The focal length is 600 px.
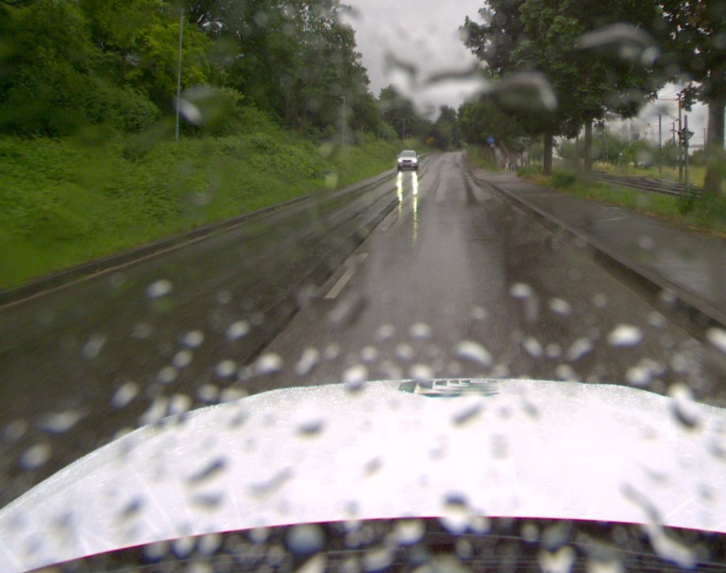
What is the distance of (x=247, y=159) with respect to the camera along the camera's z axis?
22.5m

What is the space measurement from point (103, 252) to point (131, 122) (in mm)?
17300

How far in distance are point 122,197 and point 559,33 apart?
14221mm

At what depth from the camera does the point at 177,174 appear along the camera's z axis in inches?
619

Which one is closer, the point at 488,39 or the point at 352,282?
the point at 352,282

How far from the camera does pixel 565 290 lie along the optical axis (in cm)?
672

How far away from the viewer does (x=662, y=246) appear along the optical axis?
27.2 ft

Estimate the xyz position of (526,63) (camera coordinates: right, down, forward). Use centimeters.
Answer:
(588, -775, 2003)

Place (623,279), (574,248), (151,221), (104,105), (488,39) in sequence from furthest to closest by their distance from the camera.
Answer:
(488,39)
(104,105)
(151,221)
(574,248)
(623,279)

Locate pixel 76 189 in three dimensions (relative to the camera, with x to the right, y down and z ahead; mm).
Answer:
(-5381, -1894, 12164)

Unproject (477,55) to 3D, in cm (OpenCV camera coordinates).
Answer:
(622, -1223, 3063)

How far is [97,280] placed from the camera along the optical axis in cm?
889

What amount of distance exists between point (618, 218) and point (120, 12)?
1395 cm

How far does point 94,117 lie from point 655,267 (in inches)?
823

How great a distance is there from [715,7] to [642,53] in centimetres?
318

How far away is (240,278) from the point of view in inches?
315

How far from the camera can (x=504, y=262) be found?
333 inches

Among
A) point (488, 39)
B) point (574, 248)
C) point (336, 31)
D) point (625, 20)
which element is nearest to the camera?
point (574, 248)

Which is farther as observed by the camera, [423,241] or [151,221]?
[151,221]

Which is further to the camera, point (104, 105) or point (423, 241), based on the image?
point (104, 105)

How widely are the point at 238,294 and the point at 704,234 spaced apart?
7.05 metres

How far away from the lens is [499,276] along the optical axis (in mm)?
7561

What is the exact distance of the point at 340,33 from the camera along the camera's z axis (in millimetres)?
52103
